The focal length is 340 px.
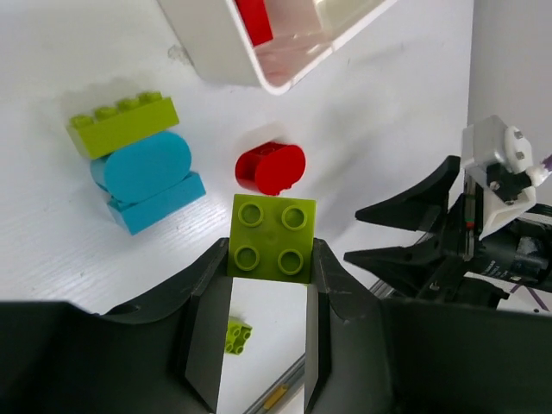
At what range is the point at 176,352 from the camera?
0.240 ft

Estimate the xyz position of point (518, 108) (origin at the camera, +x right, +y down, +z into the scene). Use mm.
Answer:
(463, -194, 639)

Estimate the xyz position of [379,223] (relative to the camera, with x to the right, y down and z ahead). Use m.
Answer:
(0.113, 0.015, 0.373)

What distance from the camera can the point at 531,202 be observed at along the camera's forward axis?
22.3 centimetres

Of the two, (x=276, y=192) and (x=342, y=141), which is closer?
(x=276, y=192)

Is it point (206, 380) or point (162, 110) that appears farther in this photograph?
point (162, 110)

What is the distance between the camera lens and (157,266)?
0.284 meters

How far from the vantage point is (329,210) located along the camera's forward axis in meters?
0.424

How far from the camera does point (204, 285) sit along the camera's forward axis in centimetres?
9.6

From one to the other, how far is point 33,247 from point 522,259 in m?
0.361

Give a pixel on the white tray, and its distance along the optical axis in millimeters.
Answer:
(216, 60), 231 millimeters

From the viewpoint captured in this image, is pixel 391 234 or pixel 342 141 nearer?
pixel 342 141

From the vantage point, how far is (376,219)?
36.8 cm

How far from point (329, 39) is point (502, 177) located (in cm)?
15.1

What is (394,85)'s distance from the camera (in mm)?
458

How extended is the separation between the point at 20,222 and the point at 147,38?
0.150 m

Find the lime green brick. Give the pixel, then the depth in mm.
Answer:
(272, 237), 127 mm

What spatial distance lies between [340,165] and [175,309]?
14.46 inches

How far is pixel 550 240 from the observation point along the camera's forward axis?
0.269m
